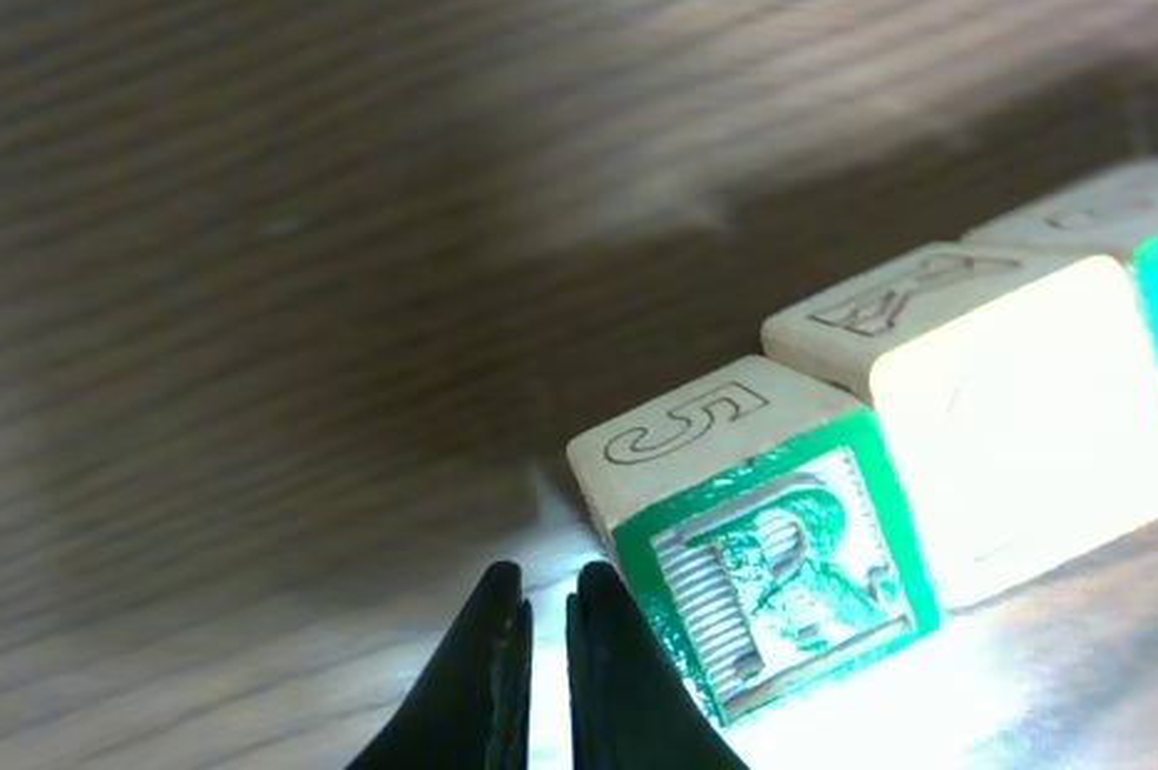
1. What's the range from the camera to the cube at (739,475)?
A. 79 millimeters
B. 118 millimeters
A.
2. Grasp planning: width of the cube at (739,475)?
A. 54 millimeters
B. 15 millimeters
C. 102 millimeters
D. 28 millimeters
D.
